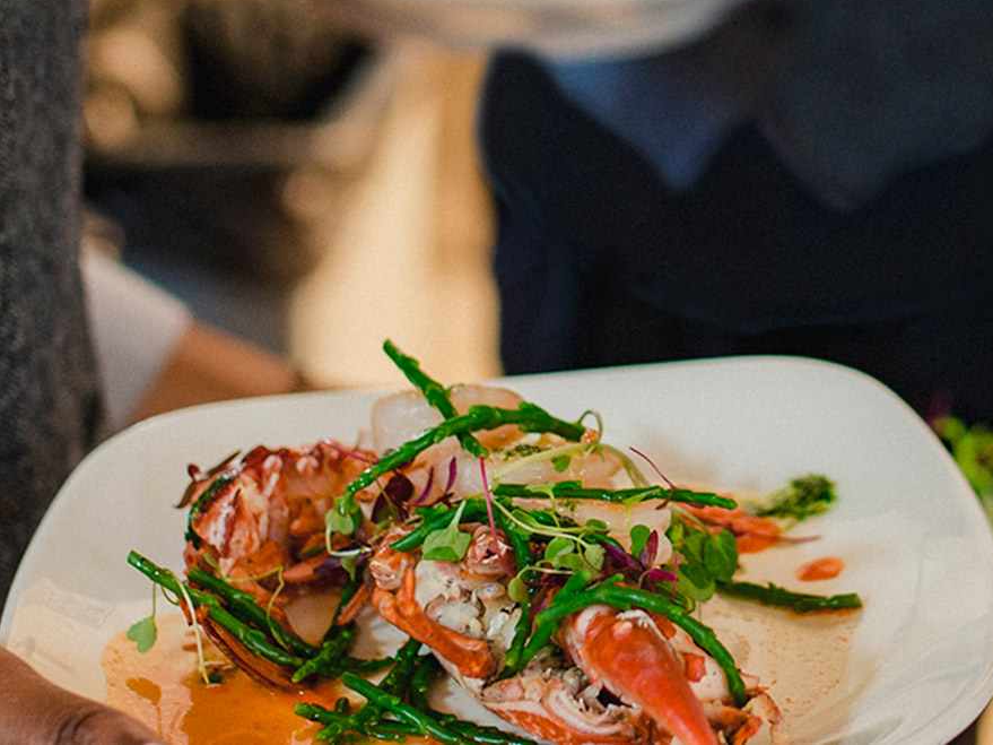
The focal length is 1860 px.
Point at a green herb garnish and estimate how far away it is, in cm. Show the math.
Pixel: (790, 597)
Edges: (717, 588), (864, 606)
Size in pixels = sqrt((864 - 717)**2 + (606 - 588)**2) = 148 px
Real size ~ 3.9 cm
Distance = focal length * real size / size in pixels = 1860 * 3.9 / 148 = 49.0 cm
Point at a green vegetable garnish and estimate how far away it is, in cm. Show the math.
Pixel: (463, 433)
Edges: (342, 490), (581, 424)
Size in pixels = sqrt((581 - 342)**2 + (490 - 424)**2) = 248 px
Real size ~ 6.6 cm
Distance = focal length * real size / size in pixels = 1860 * 6.6 / 248 = 49.5 cm
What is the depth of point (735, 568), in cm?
49.1
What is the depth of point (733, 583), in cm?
49.2
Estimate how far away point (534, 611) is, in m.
0.45
